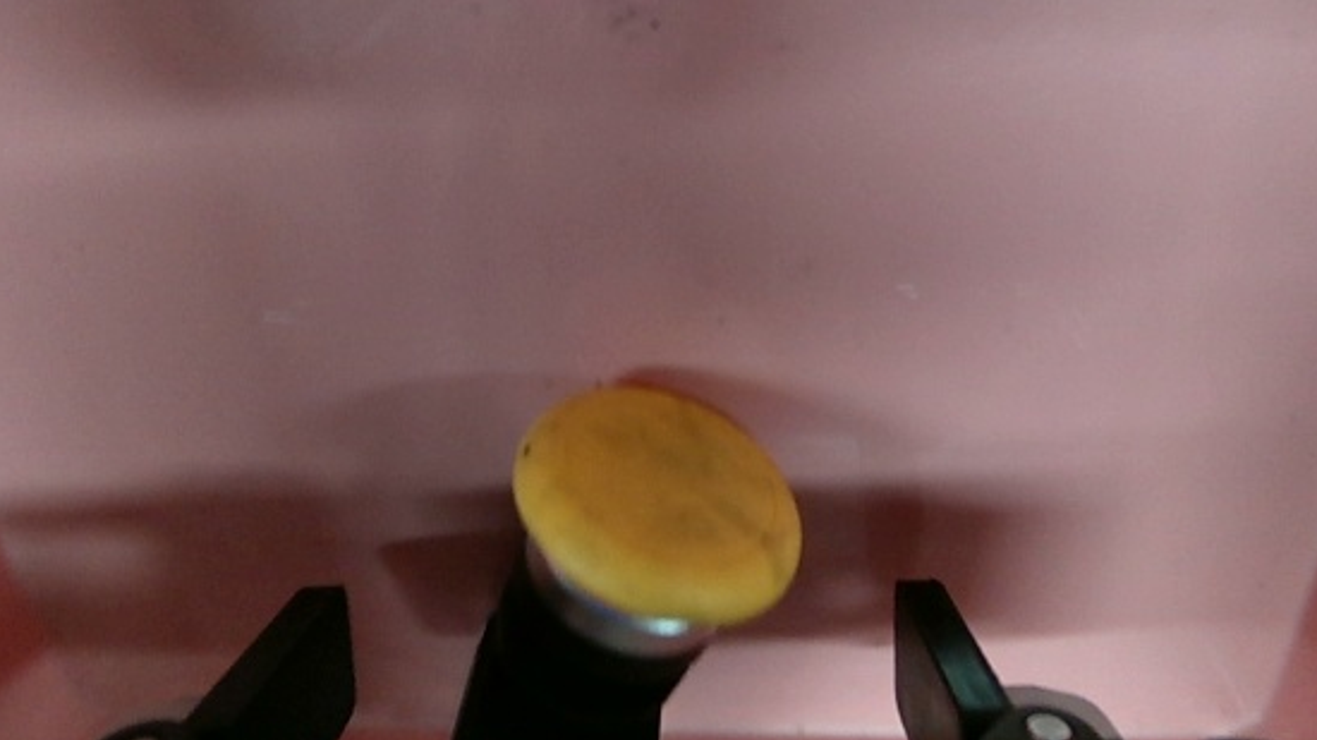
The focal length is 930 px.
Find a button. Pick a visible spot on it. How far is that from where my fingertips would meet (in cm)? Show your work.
Where the fingertips would meet: at (624, 604), depth ≈ 16.4 cm
Button: at (654, 520), depth ≈ 11.3 cm
Forward = object depth - fingertip depth = 11.3 - 16.4 = -5.1 cm
Right of the fingertips ≈ 0.7 cm
Down from the fingertips ≈ -2.9 cm
Distance = √(forward² + right² + down²) = √((-5.1)² + 0.7² + (-2.9)²) = 5.9 cm
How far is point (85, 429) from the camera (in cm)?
14.6
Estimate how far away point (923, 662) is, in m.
0.133
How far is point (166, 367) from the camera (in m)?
0.140
